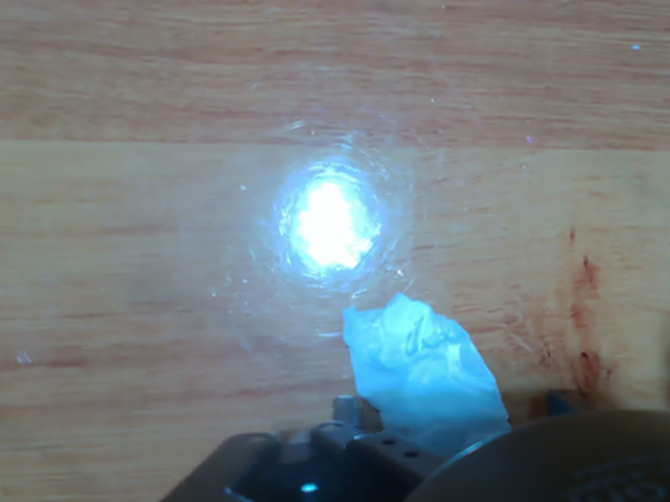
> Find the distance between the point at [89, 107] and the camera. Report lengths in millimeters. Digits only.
246
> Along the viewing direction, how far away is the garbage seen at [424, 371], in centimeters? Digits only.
21.9
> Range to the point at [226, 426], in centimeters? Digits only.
23.4
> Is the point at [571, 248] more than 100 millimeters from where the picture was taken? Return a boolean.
true
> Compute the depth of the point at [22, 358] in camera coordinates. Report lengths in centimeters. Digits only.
23.8
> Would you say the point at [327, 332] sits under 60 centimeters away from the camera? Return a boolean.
true
